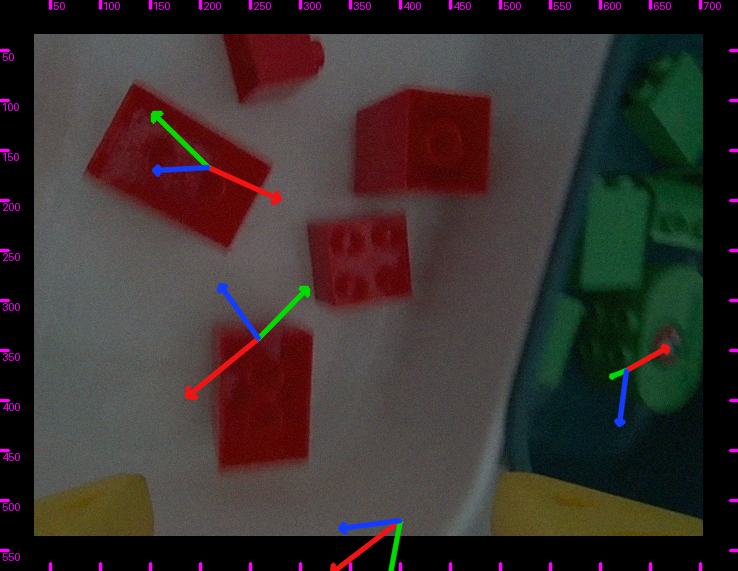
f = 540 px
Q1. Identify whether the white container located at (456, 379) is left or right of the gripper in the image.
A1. Right

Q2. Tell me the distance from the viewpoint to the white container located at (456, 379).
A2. 7.3 inches

